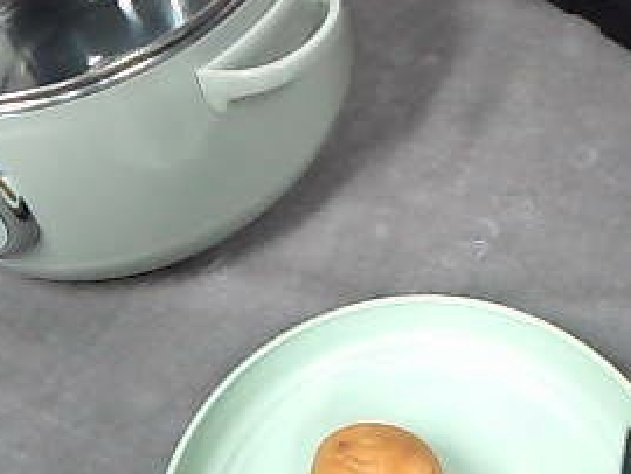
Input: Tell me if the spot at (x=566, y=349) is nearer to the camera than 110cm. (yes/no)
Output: yes
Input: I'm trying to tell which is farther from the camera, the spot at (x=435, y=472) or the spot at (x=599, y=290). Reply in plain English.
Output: Of the spot at (x=435, y=472) and the spot at (x=599, y=290), the camera is farther from the spot at (x=599, y=290).
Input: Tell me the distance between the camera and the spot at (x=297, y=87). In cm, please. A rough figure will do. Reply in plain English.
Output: In this image, the depth of the spot at (x=297, y=87) is roughly 46cm.
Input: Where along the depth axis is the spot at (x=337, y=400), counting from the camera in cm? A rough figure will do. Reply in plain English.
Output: Relative to the camera, the spot at (x=337, y=400) sits at a depth of 45cm.
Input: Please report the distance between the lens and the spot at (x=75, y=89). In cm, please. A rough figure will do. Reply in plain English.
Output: The spot at (x=75, y=89) lies at roughly 41cm from the camera.
